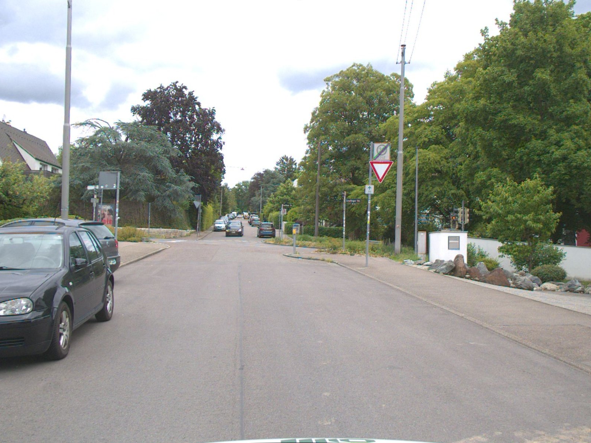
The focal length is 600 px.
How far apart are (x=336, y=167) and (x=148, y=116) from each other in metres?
29.6

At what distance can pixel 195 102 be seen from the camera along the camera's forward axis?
244 feet

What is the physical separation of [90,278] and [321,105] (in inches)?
2091

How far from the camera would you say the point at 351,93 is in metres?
60.0

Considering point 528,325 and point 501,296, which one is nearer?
point 528,325

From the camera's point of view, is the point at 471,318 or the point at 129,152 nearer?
the point at 471,318

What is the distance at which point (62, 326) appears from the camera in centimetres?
649

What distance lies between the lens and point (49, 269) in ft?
22.9

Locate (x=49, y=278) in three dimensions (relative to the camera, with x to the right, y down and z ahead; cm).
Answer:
(-271, 60, 659)

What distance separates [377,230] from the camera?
198 ft

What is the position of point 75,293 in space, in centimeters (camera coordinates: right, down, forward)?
(-258, 80, 698)

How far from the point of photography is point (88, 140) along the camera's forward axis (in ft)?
168

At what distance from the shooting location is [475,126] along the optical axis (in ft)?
106

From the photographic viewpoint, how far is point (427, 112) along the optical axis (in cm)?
4660

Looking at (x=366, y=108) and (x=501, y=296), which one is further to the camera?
(x=366, y=108)

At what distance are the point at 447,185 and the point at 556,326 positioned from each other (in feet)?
113

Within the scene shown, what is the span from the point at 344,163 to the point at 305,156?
5.95 metres

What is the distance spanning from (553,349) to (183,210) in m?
65.5

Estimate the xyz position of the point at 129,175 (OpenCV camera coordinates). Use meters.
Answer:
(-14.70, -3.88, 52.76)

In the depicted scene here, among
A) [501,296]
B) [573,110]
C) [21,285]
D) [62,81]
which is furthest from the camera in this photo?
[573,110]

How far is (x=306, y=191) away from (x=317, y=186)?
4033 mm

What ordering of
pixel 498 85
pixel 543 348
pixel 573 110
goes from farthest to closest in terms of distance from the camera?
pixel 498 85, pixel 573 110, pixel 543 348

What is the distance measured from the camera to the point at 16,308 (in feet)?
19.7
